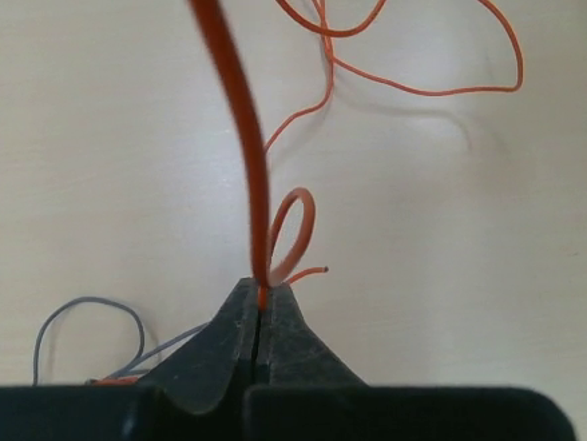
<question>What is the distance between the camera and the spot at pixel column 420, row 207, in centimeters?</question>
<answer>23.8</answer>
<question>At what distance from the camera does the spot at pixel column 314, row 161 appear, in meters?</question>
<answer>0.243</answer>
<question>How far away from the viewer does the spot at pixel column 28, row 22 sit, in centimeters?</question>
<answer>25.8</answer>
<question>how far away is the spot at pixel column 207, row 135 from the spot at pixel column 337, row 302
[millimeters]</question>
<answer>98</answer>
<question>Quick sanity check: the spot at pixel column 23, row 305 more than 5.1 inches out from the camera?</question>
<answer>yes</answer>
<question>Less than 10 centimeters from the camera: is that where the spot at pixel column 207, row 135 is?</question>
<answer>no</answer>
